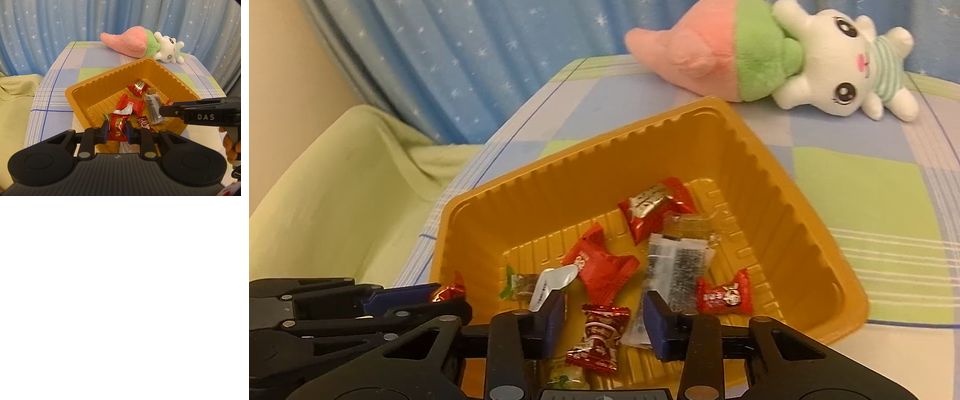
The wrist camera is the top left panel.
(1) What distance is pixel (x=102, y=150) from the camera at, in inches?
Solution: That's 6.0 inches.
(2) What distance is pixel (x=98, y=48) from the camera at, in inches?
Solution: That's 19.5 inches.
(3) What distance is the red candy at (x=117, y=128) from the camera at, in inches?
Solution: That's 5.6 inches.
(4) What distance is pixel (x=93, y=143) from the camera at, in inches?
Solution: That's 2.9 inches.
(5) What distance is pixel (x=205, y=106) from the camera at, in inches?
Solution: That's 4.4 inches.
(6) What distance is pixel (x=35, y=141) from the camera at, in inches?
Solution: That's 7.7 inches.
